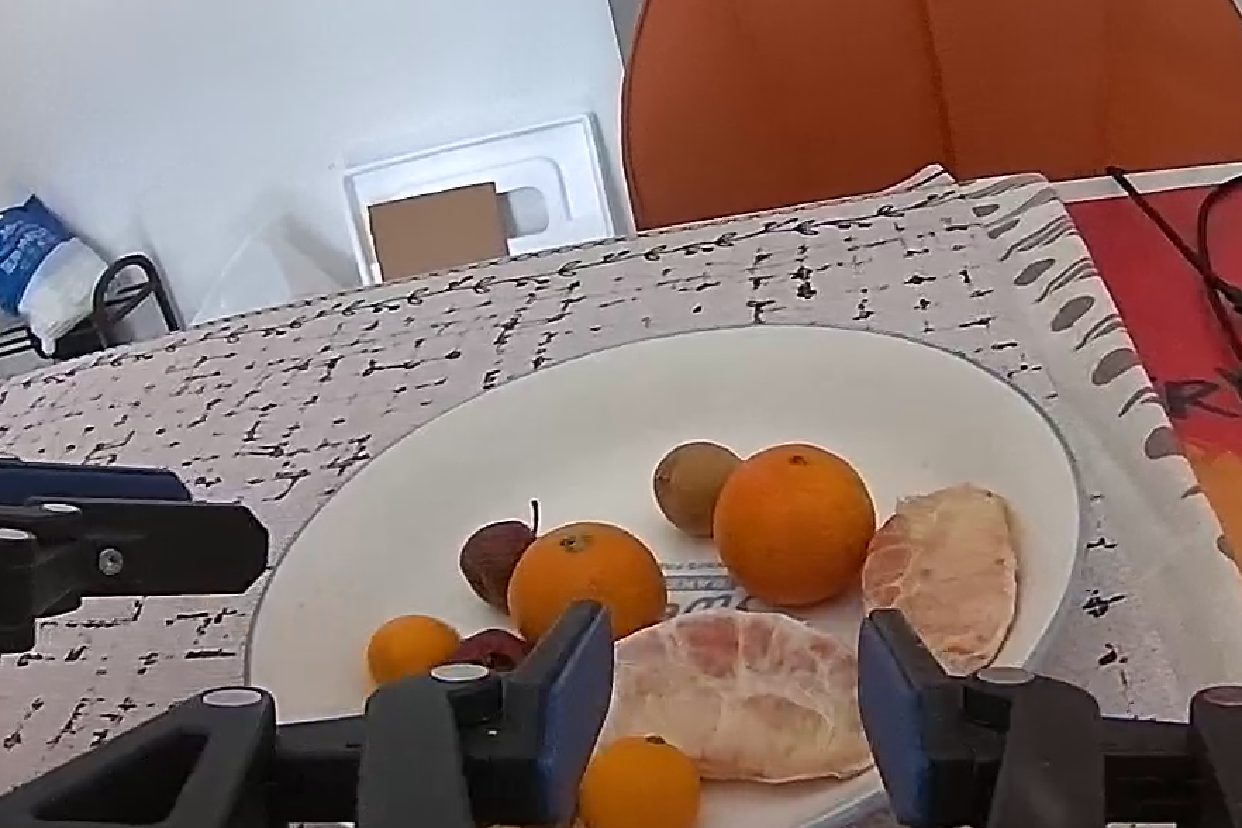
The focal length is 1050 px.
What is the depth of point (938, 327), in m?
0.382
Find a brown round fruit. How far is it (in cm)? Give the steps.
Position in the image: (687, 479)
Edge pixels: (674, 524), (706, 442)
Span in pixels = sqrt((706 - 674)**2 + (524 - 442)**2) = 88 px
Actual span ~ 2.4 cm
Distance from the camera = focal length * actual span / span in pixels = 1050 * 2.4 / 88 = 28.6 cm
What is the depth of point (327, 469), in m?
0.376
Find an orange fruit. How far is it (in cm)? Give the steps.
Position in the image: (797, 517)
Edge pixels: (719, 498), (866, 550)
Span in pixels = sqrt((866 - 719)**2 + (550 - 498)**2) = 156 px
Actual span ~ 3.8 cm
Distance from the camera = focal length * actual span / span in pixels = 1050 * 3.8 / 156 = 25.6 cm
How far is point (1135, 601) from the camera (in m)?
0.236
